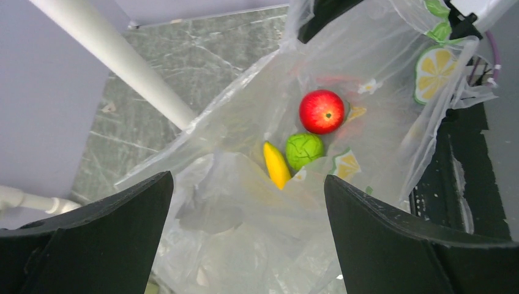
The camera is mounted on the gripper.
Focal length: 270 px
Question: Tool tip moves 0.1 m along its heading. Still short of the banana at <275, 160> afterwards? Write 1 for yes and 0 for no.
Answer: 1

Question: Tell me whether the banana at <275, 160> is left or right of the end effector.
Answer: right

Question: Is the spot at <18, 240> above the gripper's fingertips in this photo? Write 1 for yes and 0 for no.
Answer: 0

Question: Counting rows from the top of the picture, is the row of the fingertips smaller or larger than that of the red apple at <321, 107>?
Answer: larger

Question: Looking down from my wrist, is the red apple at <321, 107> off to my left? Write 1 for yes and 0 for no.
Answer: 0

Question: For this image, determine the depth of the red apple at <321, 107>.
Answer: 0.430 m

